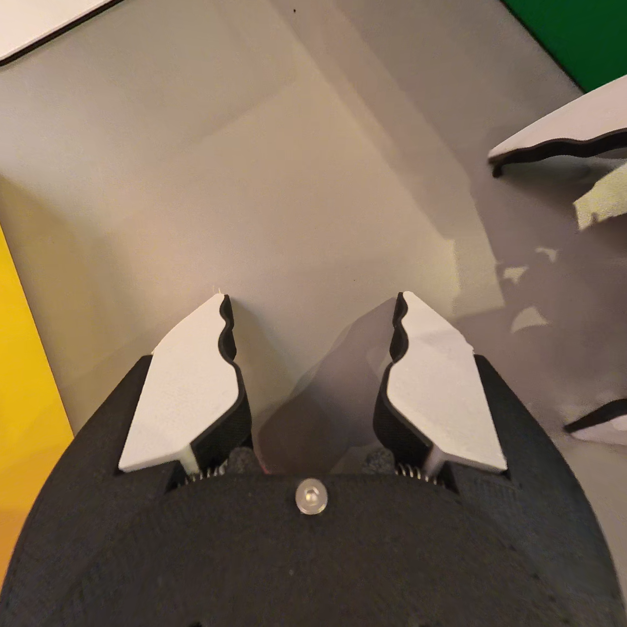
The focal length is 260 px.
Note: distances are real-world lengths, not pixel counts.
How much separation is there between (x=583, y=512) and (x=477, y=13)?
0.269 meters

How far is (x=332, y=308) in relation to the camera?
5.62 inches

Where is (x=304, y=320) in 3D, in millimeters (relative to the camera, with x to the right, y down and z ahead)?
(-5, 4, 142)

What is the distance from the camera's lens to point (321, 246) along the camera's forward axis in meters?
0.148

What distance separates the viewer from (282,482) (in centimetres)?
5.1

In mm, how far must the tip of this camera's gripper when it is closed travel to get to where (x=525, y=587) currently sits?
120

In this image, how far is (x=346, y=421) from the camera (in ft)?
0.437

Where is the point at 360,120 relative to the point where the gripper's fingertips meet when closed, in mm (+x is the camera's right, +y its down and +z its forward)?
(28, -108, 18)

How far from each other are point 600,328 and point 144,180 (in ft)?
0.873

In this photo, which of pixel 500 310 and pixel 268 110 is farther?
pixel 268 110

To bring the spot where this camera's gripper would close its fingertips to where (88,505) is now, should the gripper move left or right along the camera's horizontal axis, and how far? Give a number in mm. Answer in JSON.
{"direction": "left", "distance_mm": 44}

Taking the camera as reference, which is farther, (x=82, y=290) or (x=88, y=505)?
(x=82, y=290)

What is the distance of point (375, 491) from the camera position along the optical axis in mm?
49

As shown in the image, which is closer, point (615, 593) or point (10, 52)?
point (615, 593)

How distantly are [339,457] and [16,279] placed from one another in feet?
0.649

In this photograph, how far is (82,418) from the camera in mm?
134

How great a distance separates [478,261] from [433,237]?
2.7 cm

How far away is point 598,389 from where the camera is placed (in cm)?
13.4

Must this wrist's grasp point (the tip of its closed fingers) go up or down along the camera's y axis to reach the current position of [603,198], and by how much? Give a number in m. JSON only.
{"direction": "up", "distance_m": 0.056}

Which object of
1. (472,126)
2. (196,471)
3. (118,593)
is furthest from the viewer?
(472,126)

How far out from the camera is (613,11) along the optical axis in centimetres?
13.2

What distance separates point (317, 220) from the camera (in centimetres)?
15.1

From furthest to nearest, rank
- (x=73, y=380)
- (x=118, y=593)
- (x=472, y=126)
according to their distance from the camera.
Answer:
(x=472, y=126) > (x=73, y=380) > (x=118, y=593)

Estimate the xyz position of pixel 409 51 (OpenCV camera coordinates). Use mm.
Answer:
(61, -166, 167)

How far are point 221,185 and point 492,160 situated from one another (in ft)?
0.516

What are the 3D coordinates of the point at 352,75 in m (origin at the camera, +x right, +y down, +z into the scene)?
(0.025, -0.150, 0.165)

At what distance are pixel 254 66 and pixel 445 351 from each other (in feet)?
0.669
